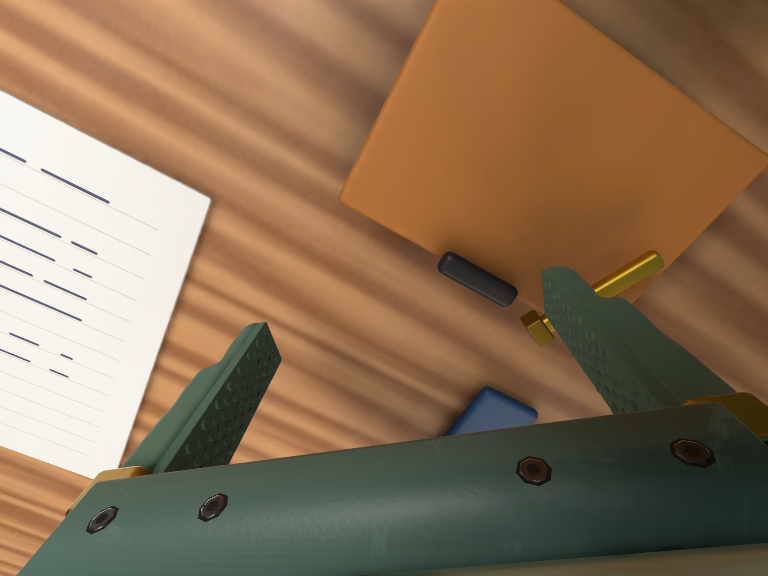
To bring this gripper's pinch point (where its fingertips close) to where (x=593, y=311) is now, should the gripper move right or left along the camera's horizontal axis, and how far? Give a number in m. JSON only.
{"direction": "right", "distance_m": 0.053}

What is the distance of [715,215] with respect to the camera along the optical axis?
143 mm

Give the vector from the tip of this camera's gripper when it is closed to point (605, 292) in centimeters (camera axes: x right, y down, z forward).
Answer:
(7.7, -1.0, -1.0)

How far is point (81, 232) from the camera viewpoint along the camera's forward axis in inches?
7.68

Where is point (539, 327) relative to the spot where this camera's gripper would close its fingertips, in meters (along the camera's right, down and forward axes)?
(0.054, 0.004, -0.004)

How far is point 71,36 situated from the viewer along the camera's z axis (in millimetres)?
162

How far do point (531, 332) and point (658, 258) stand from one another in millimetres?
52

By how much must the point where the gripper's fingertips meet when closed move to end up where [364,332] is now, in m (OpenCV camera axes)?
(-0.019, 0.014, 0.065)

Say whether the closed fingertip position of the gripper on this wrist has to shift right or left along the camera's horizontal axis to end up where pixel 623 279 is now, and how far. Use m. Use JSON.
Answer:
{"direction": "right", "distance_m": 0.082}

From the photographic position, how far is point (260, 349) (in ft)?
0.479

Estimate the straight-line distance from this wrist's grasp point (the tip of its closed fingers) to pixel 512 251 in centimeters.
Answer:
5.3

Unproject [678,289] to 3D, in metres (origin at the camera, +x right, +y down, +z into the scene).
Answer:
(0.157, 0.001, 0.199)

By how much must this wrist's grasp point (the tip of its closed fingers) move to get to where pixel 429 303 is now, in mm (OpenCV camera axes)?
(18, -3, 56)

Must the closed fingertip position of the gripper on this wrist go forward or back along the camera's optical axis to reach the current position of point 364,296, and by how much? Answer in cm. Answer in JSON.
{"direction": "forward", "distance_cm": 5.6}

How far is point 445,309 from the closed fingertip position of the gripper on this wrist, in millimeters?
63

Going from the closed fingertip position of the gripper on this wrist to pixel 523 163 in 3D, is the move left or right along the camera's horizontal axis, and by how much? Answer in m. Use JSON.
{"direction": "right", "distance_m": 0.044}

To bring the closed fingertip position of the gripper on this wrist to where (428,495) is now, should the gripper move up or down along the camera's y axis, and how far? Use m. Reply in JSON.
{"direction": "down", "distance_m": 0.018}

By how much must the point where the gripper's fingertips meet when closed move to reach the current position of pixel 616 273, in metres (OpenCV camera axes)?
(0.080, -0.018, -0.011)
